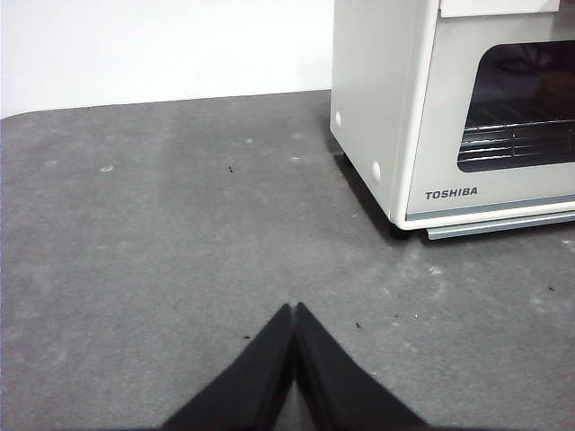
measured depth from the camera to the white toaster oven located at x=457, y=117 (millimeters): 274
